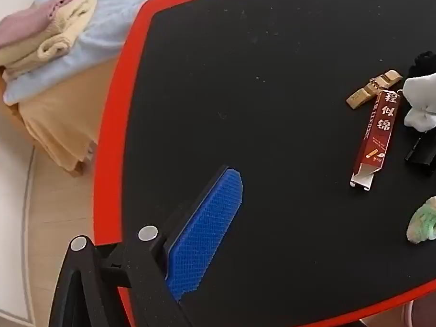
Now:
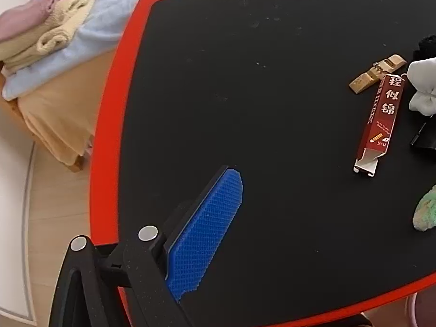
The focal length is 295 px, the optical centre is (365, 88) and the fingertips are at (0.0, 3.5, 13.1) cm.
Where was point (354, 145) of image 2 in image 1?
[350, 160]
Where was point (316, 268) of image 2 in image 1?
[314, 277]
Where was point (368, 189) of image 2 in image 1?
[364, 202]
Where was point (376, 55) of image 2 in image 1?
[372, 70]
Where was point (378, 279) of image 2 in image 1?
[374, 288]
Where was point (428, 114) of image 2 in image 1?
[422, 130]
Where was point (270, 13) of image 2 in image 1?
[269, 27]
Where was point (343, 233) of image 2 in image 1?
[340, 244]
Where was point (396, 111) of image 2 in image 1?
[391, 127]
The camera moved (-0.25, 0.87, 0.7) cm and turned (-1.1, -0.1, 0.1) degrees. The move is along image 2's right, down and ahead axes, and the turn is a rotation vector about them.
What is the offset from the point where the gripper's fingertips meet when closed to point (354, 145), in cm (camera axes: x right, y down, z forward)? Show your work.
Match in image 1: (350, 160)
Lens distortion: small
Corrected for the turn = (350, 160) rotated by (1.1, 0.1, -0.1) degrees = (351, 154)
Disparity in y = 154 - 145 = 9 px, too small to triangulate
Estimated depth ≈ 22.8 cm
Right of the camera = (x - centre x) × depth / focal length = (354 - 365) × 22.8 / 295 = -0.9 cm
Down from the camera = (y - centre y) × depth / focal length = (145 - 88) × 22.8 / 295 = 4.4 cm
Offset = (right, down, depth) - fingertips = (-0.9, 4.4, 22.8) - (0.0, 3.5, 13.1) = (-0.9, 0.9, 9.7) cm
Between the fingers? no
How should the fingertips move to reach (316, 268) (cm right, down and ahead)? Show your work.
Match in image 1: (314, 277)
Lens distortion: too large to triangulate
Estimated depth ≈ 16.8 cm
Right of the camera ≈ -3.3 cm
Down from the camera ≈ 12.0 cm
Offset = (right, down, depth) - fingertips = (-3.3, 12.0, 16.8) - (0.0, 3.5, 13.1) = (-3.3, 8.5, 3.7) cm
Between the fingers? no
